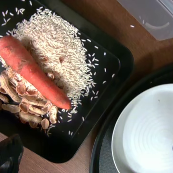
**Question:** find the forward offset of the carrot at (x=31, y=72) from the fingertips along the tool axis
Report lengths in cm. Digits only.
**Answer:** 12

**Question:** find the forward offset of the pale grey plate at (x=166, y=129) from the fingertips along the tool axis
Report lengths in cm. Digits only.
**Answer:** 13

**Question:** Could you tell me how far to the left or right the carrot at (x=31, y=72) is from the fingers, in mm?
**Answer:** left 89

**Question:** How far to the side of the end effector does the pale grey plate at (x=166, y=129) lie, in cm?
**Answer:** right 11

